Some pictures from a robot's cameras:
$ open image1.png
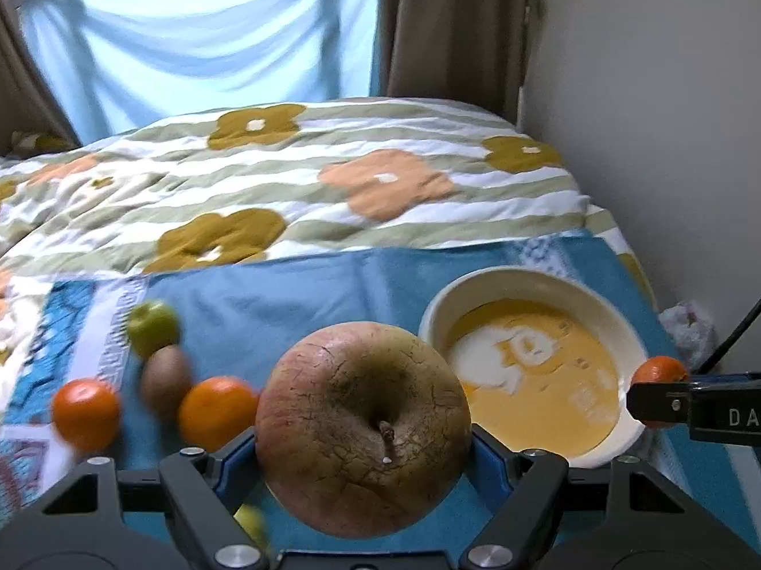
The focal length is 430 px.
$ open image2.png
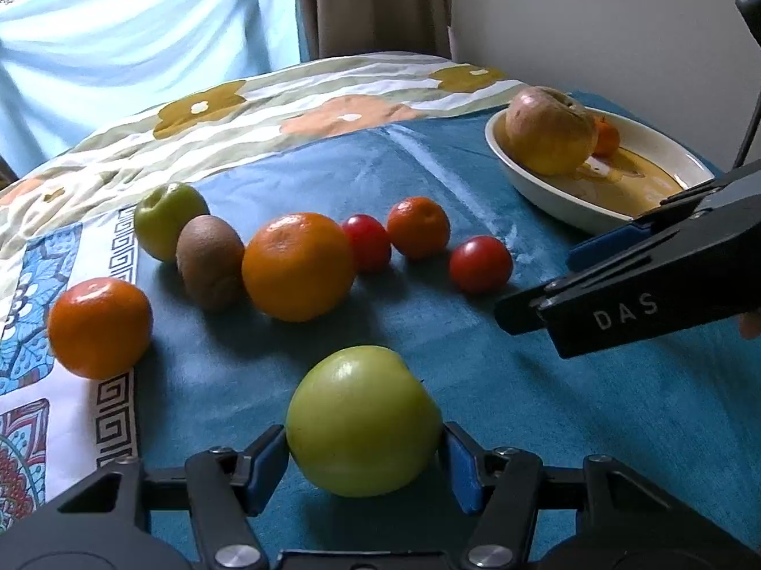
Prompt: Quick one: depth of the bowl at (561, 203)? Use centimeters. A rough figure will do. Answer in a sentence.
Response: It's roughly 23 centimeters from the lens.

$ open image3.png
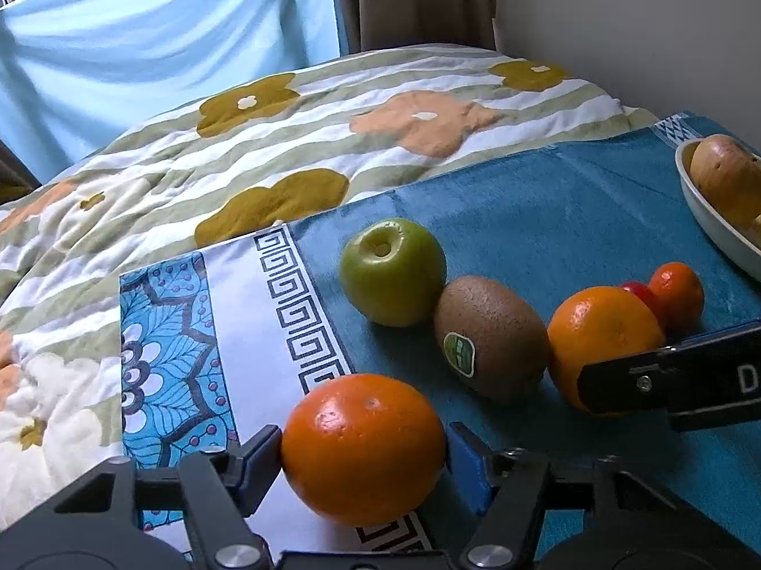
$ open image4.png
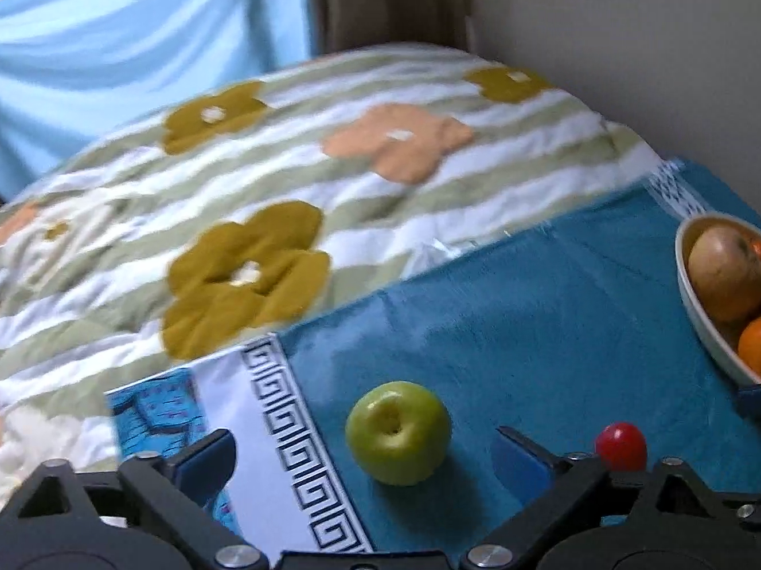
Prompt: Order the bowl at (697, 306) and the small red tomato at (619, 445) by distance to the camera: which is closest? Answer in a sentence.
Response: The small red tomato is closer.

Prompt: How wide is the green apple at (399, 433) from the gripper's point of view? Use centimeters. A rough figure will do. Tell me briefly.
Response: 5 centimeters or so.

